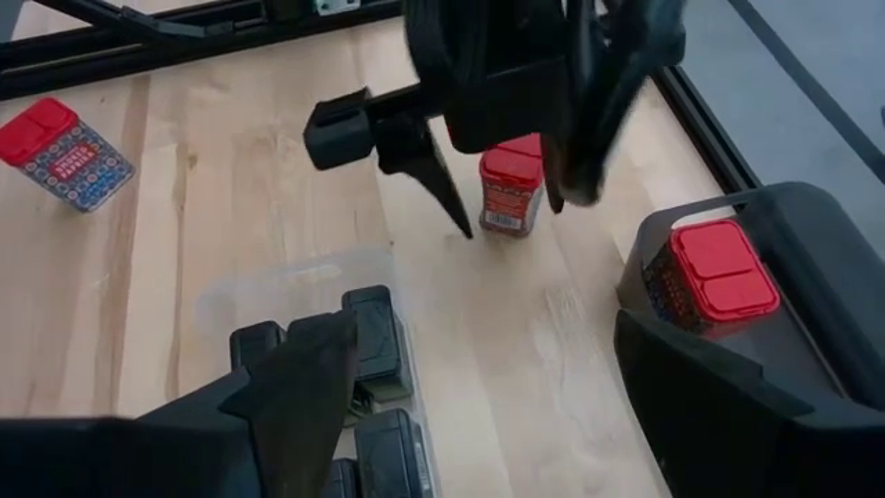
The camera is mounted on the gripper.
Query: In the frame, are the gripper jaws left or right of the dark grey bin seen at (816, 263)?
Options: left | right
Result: left
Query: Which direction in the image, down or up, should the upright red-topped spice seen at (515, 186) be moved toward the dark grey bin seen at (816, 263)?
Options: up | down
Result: down
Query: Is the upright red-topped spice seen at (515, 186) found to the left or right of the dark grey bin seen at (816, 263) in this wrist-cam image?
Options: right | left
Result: left
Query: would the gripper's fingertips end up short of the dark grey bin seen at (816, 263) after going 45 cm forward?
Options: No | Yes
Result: No
